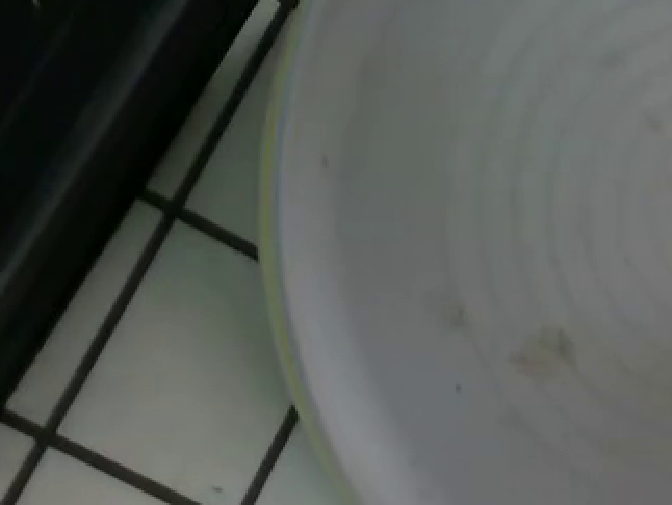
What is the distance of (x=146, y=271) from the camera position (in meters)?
0.274

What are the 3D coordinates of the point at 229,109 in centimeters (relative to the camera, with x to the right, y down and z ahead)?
(-2.4, -3.2, 28.3)

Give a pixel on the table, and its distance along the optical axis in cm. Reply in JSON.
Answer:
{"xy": [184, 404], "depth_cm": 27.3}

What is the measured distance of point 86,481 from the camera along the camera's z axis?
26.7 cm

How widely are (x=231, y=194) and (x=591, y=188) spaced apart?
0.258 feet

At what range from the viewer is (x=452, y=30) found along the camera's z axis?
0.861ft

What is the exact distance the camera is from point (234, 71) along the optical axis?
284mm

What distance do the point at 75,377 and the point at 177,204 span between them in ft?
0.138

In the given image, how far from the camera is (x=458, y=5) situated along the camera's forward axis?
26.3cm

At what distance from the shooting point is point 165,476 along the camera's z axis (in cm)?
27.1

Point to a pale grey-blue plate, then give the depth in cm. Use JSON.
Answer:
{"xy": [639, 152], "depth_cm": 26.9}

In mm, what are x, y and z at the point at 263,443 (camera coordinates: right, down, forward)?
(-16, 41, 276)

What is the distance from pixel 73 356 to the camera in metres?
0.267

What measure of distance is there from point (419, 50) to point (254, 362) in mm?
77

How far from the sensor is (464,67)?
26.3 centimetres
